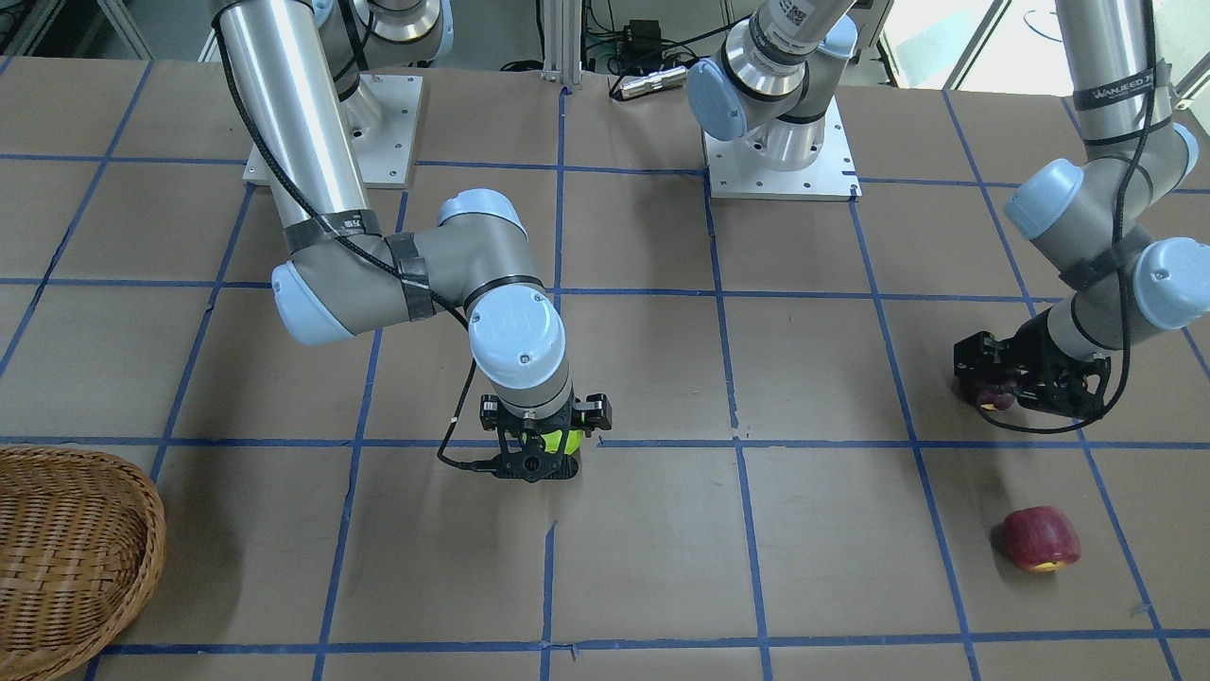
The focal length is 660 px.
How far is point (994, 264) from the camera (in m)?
1.039
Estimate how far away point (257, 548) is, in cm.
77.2
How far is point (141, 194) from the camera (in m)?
1.035
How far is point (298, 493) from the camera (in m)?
0.804
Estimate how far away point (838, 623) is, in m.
0.763
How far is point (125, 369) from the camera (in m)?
0.874
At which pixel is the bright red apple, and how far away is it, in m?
(1041, 539), 0.755 m
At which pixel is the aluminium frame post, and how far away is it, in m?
(562, 20), 1.086 m
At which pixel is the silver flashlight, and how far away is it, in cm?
(652, 81), 118.2 cm
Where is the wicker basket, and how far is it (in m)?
(84, 536), 0.752 m
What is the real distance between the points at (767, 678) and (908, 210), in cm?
76.3
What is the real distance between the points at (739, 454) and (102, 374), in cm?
84.7
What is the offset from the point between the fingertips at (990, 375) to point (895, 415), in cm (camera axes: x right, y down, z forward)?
-12.1, 5.6, 1.5
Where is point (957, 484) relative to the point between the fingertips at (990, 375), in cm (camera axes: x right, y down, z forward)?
-6.1, 14.1, -3.1
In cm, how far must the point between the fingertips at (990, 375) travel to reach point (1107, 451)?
18.9
